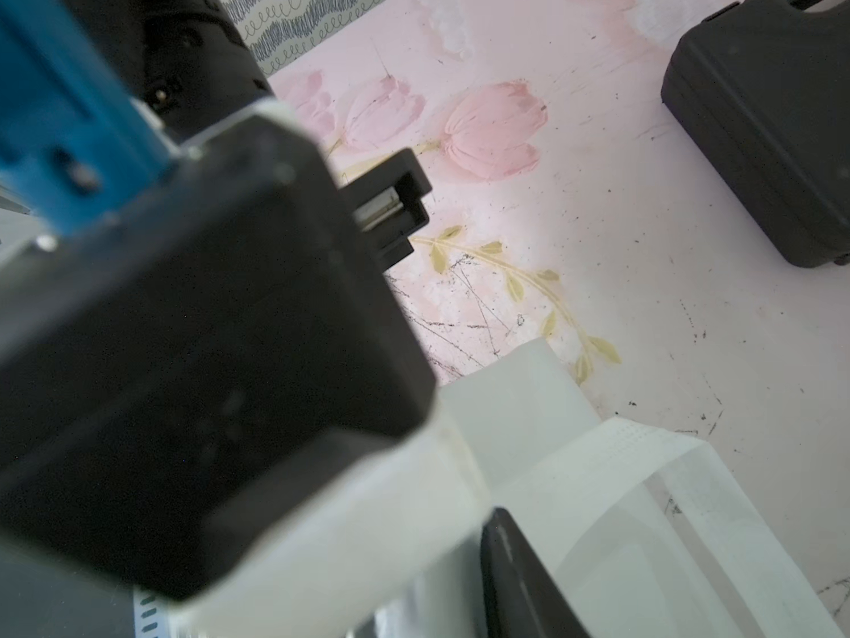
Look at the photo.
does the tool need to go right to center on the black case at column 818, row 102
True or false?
True.

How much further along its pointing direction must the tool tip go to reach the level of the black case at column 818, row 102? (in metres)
Approximately 0.223 m.

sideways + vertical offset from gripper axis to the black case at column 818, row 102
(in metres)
Right: 0.266 m, then up: 0.092 m.

